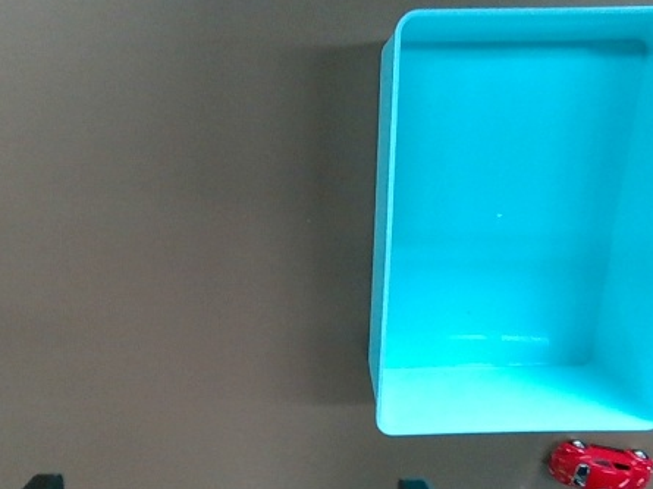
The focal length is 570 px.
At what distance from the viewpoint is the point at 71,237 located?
499 millimetres

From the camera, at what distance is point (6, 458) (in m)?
0.550

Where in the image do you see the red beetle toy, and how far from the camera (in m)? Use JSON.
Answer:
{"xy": [600, 469], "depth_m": 0.575}

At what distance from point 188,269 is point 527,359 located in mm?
341

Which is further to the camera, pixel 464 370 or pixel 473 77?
pixel 464 370

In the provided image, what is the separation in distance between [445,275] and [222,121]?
0.246 m

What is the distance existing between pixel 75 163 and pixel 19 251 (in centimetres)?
10.0

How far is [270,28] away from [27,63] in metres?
0.204

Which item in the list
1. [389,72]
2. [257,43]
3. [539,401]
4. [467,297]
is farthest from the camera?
[467,297]

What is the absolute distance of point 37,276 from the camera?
0.505m

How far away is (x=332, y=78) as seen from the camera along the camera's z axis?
1.599ft

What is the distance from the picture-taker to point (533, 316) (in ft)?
1.835

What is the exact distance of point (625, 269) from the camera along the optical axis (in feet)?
1.747

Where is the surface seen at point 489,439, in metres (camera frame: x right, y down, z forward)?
(0.168, 0.203, 0.592)

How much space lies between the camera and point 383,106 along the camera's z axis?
47.1cm

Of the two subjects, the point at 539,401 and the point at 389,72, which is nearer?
the point at 389,72

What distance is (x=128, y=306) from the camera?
0.520 metres

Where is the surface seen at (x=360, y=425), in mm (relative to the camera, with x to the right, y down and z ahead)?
(34, 185, 575)
